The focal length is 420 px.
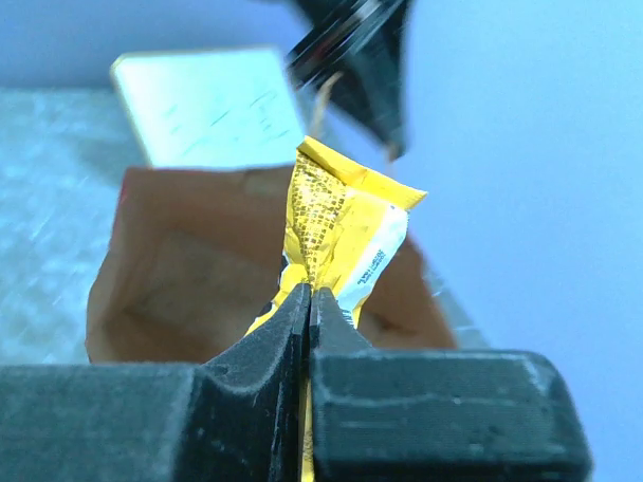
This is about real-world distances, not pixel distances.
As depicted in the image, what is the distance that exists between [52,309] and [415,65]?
2.155 ft

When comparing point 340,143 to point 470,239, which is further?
point 340,143

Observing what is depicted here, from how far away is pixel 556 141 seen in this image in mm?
579

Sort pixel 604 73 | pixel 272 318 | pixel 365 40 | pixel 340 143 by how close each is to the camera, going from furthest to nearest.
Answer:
pixel 340 143 > pixel 604 73 > pixel 365 40 > pixel 272 318

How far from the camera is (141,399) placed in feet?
0.106

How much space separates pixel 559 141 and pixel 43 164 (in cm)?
71.1

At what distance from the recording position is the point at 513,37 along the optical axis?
1.938ft

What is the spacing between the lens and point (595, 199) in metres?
0.557

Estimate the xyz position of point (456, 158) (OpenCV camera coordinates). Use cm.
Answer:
(23.1, -14.2, 70.6)

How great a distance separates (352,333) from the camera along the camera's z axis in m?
0.097

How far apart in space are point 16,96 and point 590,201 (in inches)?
32.62

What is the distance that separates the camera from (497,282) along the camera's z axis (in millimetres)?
700

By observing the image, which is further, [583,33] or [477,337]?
[477,337]

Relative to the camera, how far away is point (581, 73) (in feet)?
1.763

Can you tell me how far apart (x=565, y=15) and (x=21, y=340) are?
0.755 metres

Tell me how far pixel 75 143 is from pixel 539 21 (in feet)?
2.213

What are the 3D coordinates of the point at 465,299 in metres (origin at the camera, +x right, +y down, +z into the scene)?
(0.264, 0.107, 0.754)

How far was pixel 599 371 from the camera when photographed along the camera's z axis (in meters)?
0.604

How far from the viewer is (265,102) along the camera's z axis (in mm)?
700

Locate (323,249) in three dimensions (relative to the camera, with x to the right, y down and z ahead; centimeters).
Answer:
(0.1, 0.3, 15.0)

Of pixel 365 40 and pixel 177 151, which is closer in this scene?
pixel 365 40

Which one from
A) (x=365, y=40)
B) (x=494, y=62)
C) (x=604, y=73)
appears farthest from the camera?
(x=494, y=62)

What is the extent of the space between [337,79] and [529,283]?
53.2 cm
